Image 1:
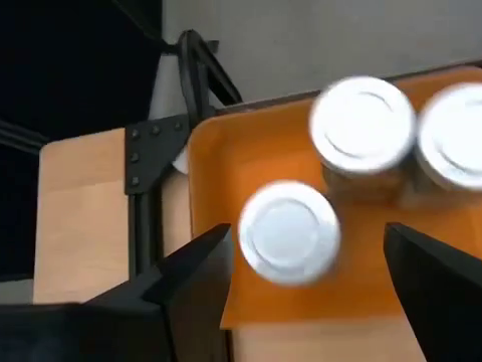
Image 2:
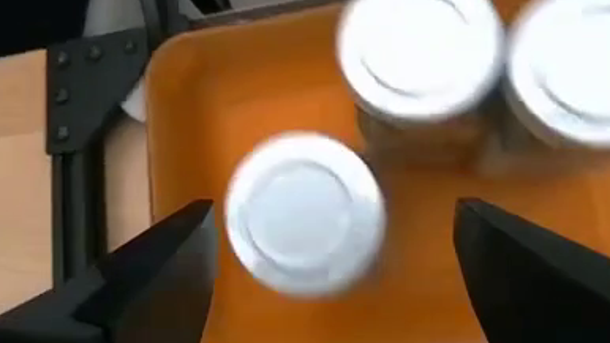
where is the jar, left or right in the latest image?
Right
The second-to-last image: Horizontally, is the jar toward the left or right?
Right
